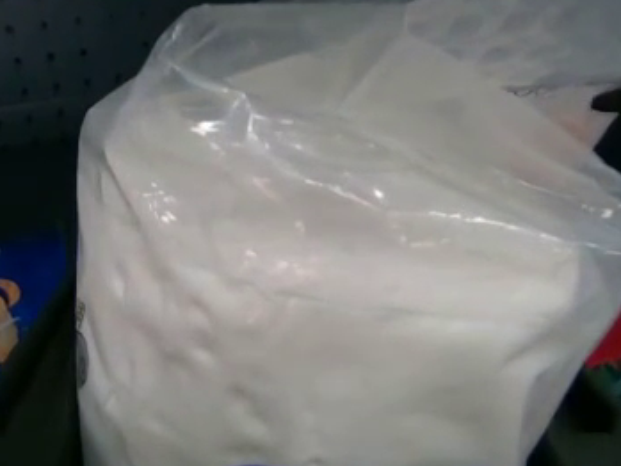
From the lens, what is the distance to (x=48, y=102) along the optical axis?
1.496ft

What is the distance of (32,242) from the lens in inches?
12.89

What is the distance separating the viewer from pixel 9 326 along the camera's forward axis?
0.28 meters

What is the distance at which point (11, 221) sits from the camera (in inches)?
16.09

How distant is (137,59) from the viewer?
46.9cm

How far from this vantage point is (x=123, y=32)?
451 mm
